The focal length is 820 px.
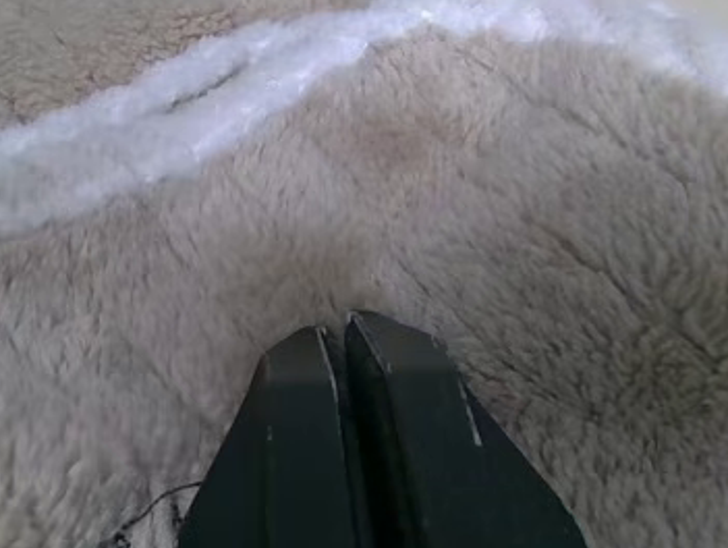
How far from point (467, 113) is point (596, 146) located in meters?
0.02

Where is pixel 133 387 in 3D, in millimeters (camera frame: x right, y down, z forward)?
(-25, 12, 88)

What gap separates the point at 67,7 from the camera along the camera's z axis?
0.12m

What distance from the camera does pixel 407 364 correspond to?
0.254ft

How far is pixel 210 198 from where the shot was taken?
0.348 feet

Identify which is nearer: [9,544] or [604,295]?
[9,544]

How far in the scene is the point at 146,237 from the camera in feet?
0.33

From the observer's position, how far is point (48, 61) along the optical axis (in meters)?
0.12

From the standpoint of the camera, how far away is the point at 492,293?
0.10 m

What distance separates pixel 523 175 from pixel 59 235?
0.197ft

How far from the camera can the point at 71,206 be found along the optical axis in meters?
0.10

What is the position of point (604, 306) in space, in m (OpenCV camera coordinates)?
(0.027, 0.004, 0.099)

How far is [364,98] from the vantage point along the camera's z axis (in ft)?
0.39

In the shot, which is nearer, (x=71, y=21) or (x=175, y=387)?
(x=175, y=387)

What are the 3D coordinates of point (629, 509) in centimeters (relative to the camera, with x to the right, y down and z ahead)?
(2.6, 2.4, 8.5)

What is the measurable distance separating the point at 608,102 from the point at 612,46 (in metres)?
0.01

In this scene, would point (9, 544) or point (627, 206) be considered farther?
point (627, 206)

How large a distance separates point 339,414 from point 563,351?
34 millimetres

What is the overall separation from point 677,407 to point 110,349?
0.06 meters

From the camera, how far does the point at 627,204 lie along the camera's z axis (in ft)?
0.35
